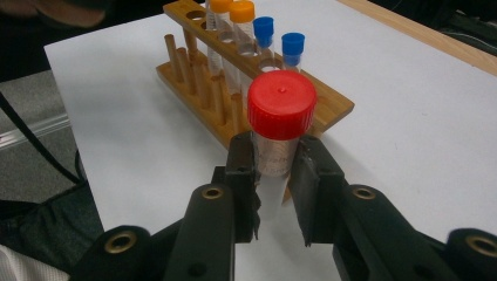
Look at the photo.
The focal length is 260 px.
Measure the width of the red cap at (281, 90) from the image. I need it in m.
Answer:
0.017
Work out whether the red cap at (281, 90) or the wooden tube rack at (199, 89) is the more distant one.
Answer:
wooden tube rack
